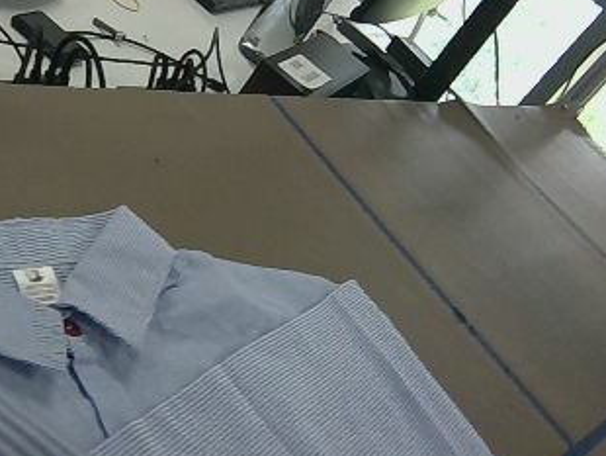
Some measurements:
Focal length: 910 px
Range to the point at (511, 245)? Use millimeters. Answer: 939 mm
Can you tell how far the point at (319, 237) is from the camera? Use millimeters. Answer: 713 mm
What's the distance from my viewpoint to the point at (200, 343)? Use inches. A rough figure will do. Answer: 21 in
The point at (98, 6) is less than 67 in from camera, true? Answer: yes
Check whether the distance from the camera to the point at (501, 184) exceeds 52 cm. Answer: yes
